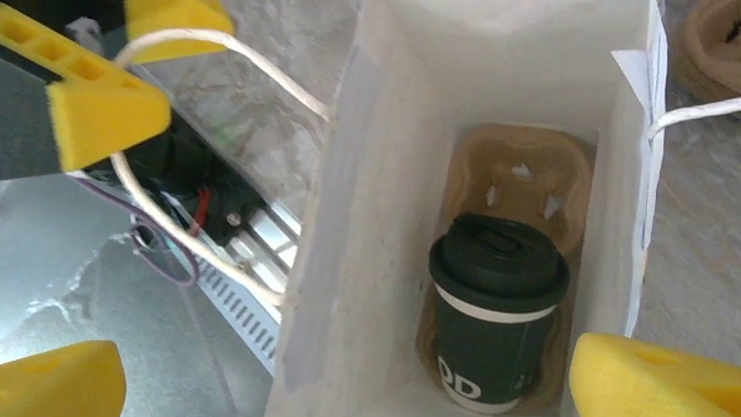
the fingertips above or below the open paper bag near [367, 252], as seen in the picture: below
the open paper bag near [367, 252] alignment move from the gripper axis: right by 13 mm, then down by 82 mm
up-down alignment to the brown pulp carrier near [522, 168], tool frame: down by 98 mm
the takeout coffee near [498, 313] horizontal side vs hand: right
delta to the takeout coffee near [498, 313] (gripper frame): right by 92 mm, then down by 125 mm, then forward by 156 mm
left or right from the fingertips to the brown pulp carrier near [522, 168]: right
